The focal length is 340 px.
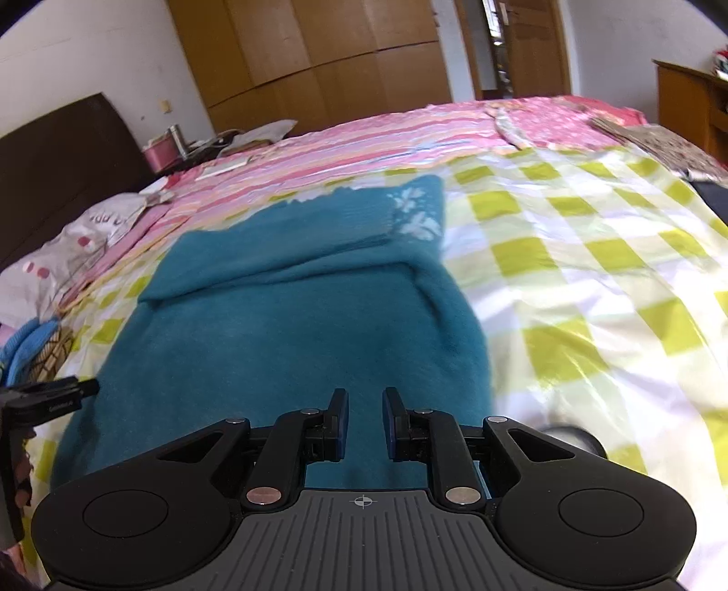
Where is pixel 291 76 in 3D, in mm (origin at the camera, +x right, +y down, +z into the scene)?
(-489, -1597, 1821)

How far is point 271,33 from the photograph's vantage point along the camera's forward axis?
62.76 inches

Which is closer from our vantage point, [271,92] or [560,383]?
[560,383]

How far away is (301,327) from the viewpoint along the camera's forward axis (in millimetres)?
291

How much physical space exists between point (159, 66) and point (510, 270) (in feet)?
7.941

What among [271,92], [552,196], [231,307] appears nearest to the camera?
[231,307]

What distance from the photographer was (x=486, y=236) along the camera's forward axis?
0.337 metres

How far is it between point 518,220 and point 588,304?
0.143 metres

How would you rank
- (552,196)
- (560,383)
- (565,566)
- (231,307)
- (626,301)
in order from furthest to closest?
(552,196) > (231,307) > (626,301) > (560,383) > (565,566)

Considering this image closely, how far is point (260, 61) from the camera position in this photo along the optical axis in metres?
1.733

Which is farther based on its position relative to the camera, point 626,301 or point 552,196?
point 552,196

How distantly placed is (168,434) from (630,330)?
1.250 ft

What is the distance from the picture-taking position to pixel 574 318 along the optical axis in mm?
233

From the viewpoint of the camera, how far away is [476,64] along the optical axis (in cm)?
210.7

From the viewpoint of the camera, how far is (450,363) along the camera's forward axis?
0.223 metres

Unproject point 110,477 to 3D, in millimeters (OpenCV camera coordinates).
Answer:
(-54, 34, 50)

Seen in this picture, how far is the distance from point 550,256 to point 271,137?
4.622 feet

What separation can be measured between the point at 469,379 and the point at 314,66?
232.4cm

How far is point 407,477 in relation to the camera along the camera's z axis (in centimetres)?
17.6

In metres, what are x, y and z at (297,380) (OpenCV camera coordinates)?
(-0.050, 0.049, 0.248)

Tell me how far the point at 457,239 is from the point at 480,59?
13.362ft

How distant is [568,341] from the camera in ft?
0.724

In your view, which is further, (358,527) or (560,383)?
(560,383)
